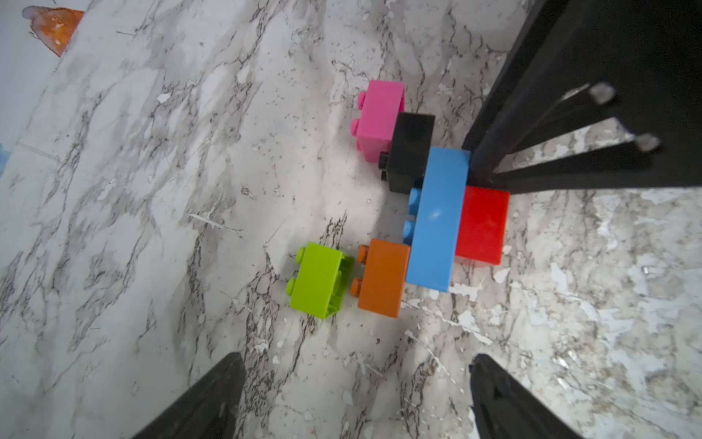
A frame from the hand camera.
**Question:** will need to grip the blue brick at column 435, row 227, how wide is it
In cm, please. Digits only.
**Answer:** 1.9

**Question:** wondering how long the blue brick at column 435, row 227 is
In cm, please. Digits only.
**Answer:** 6.2

